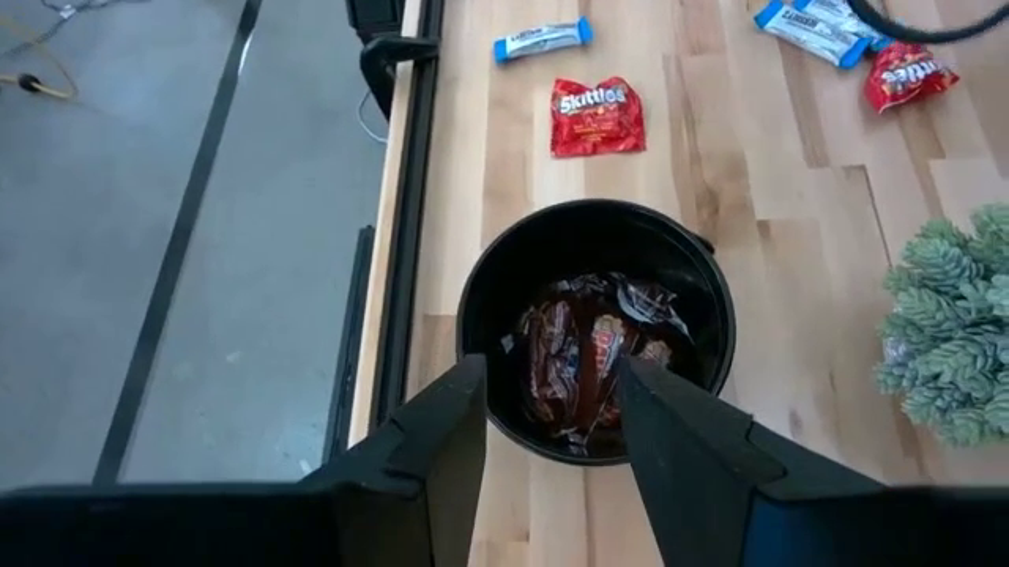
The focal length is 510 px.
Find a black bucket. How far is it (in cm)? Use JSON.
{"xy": [593, 235], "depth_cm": 31.8}
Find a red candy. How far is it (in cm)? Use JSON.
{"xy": [596, 112], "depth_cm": 44.0}
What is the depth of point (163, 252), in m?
1.550
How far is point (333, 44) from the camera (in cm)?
174.6
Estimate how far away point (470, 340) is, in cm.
28.9
